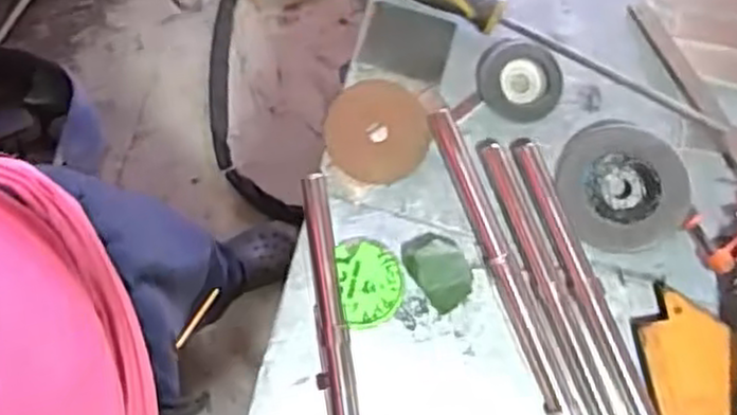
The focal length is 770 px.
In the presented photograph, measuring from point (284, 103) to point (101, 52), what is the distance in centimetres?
39.8

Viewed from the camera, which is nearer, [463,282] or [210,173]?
[463,282]

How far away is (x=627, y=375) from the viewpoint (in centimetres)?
59.5

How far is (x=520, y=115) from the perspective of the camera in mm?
621

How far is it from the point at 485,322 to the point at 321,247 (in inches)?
5.38

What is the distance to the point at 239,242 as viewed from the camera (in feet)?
4.774

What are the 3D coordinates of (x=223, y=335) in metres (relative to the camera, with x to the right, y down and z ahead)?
(-0.273, 0.232, 1.467)

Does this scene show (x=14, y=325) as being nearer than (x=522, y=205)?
Yes

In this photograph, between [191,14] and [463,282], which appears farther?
[191,14]

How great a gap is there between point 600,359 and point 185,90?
1123mm

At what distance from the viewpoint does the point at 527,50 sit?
616 mm

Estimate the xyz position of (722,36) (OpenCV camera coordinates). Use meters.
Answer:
(0.290, -0.142, 0.635)

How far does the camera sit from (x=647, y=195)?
60.3 cm

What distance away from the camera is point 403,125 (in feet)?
2.027

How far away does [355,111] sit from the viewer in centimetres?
62.0

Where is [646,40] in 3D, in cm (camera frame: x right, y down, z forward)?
(23.0, -14.1, 64.0)

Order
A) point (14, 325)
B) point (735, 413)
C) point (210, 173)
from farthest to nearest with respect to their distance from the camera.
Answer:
point (210, 173) → point (735, 413) → point (14, 325)

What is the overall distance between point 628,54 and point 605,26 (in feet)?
0.098

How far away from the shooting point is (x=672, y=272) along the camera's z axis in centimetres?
61.6

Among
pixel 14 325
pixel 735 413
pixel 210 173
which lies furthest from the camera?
pixel 210 173

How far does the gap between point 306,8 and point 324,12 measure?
0.126 ft

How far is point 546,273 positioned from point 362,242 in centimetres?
14.1

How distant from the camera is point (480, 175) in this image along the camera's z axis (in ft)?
2.009
